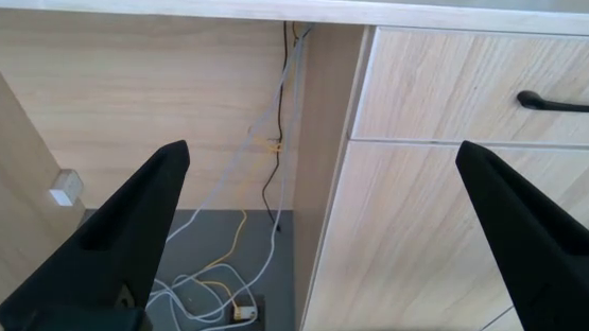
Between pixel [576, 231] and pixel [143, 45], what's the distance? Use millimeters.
I get 856mm.
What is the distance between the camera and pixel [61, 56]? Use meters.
The depth is 0.804m.
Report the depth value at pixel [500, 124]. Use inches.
I'd say 15.4in.
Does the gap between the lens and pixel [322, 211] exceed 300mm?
yes
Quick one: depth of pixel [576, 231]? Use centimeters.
Approximately 8.4cm.
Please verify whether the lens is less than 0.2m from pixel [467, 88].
no
